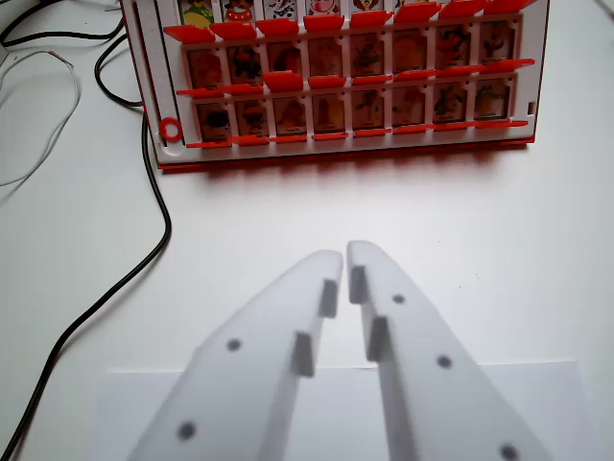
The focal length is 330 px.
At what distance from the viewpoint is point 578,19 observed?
0.340 metres

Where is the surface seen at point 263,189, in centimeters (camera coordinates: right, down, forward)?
(-3.9, -2.6, 27.5)

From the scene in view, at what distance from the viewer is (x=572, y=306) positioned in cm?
21.0

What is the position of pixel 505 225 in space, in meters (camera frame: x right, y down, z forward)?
(0.140, 0.003, 0.240)

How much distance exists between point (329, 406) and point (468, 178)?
194 millimetres

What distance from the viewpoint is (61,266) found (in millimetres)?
258

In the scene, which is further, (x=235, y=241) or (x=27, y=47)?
(x=27, y=47)

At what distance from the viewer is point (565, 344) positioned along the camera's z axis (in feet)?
0.656

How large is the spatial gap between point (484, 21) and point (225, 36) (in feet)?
0.618

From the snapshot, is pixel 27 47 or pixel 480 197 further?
pixel 27 47

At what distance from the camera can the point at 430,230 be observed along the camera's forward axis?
0.244m

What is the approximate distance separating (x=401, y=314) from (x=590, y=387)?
19.5 centimetres

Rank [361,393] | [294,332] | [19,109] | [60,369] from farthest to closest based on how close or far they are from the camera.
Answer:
[19,109] → [60,369] → [361,393] → [294,332]

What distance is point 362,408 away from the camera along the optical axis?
194 millimetres

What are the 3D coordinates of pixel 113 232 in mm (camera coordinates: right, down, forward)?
(-159, 10, 269)

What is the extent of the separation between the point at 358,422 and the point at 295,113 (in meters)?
0.223

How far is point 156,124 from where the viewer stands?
0.907ft

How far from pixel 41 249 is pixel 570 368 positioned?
380 mm

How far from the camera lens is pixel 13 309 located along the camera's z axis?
9.61 inches

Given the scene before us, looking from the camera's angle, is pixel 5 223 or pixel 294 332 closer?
pixel 294 332

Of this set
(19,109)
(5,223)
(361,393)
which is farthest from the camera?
(19,109)

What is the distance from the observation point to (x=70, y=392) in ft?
0.698

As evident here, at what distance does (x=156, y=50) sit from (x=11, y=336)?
0.772 feet
